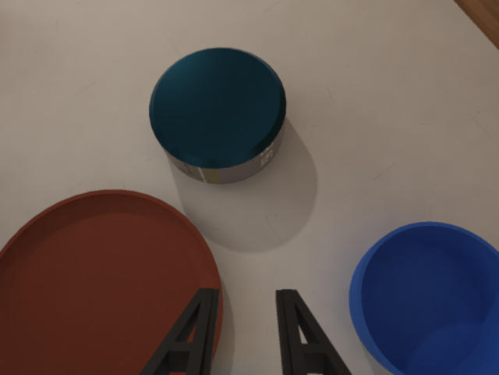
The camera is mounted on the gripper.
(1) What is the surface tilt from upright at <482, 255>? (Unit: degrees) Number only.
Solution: 2
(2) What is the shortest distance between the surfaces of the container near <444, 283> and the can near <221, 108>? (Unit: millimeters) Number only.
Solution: 80
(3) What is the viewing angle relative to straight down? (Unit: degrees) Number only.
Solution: 19
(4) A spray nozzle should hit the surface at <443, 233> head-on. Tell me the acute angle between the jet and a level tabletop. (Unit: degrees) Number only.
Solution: 2
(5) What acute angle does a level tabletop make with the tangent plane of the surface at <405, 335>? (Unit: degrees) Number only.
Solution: 0
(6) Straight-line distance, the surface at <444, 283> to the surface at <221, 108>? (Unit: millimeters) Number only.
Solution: 165
